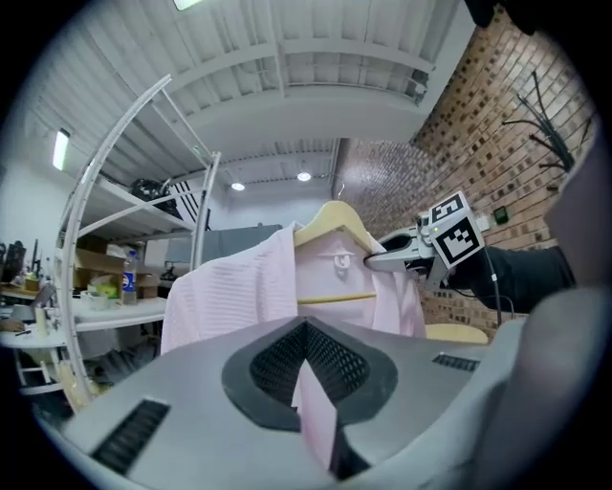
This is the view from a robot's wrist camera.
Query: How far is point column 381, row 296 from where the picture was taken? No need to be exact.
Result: 0.2 m.
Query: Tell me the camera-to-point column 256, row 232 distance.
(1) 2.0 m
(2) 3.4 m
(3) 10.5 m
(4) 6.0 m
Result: 1
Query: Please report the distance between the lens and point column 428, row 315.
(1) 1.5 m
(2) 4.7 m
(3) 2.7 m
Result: 1
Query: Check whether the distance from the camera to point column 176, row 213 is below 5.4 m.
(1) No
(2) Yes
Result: 2
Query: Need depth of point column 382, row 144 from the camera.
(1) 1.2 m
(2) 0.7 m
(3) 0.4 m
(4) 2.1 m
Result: 4
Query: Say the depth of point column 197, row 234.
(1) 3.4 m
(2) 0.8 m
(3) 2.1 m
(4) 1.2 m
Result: 2
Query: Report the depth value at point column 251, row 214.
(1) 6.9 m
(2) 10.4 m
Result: 1
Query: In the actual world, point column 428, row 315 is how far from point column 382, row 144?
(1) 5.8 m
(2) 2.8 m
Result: 2
